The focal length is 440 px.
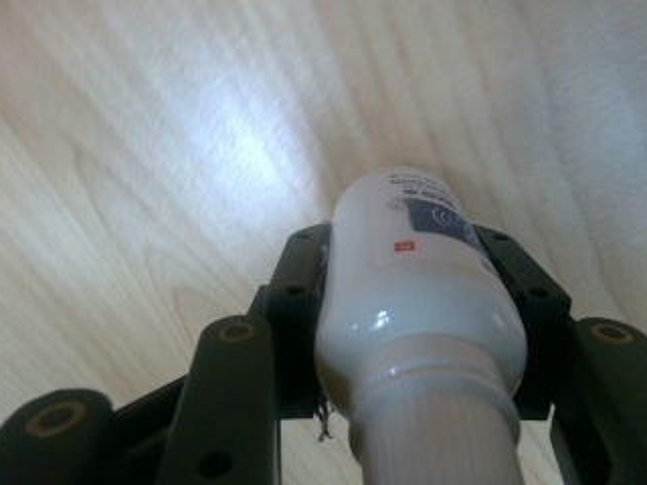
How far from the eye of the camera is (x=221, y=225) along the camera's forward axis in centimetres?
12.4

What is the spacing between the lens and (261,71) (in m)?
0.106

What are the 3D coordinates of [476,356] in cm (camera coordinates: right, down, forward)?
(2.2, 1.6, 6.2)

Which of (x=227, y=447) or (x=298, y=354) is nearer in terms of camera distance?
(x=227, y=447)

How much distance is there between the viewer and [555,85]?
0.101 meters

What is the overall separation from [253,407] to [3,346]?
0.133 metres

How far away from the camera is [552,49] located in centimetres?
9.7

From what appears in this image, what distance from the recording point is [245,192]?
0.393ft

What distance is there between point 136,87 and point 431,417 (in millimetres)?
102

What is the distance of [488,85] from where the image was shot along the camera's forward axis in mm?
102

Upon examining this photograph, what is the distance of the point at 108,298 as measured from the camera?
0.453 ft

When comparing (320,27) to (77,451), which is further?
(320,27)

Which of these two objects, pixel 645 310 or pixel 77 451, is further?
pixel 645 310

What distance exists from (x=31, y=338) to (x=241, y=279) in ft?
0.245

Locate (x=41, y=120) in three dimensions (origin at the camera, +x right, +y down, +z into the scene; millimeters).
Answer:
(-72, -31, 117)

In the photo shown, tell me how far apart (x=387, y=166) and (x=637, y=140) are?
0.063 m

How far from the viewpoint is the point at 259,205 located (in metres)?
0.121

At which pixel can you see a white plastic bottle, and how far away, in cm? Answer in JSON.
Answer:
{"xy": [411, 294], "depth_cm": 6.5}
